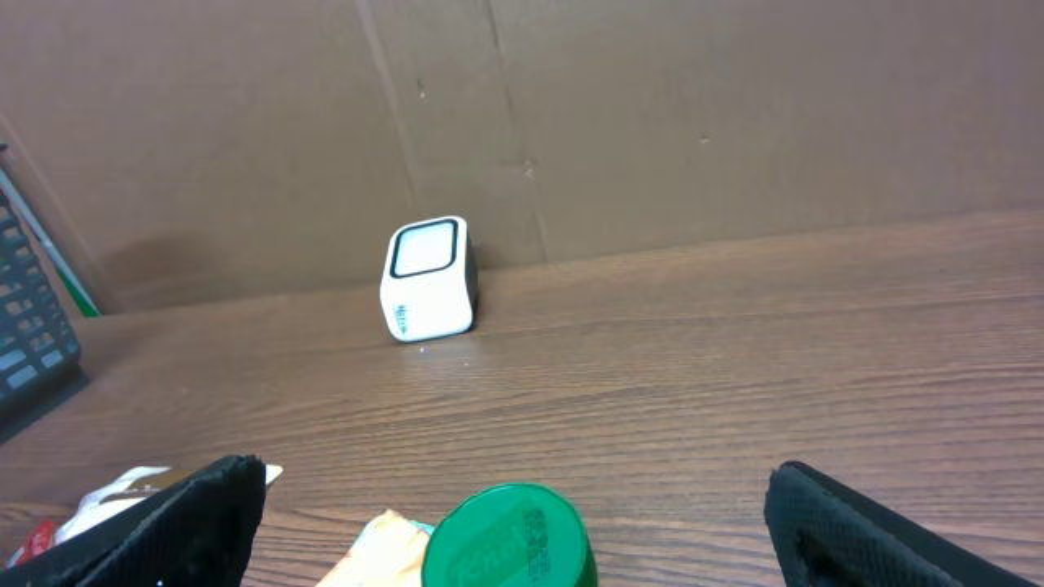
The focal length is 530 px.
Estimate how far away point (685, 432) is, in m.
0.345
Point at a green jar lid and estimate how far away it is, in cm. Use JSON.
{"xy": [509, 540], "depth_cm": 20.4}
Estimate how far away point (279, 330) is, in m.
0.655
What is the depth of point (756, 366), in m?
0.387
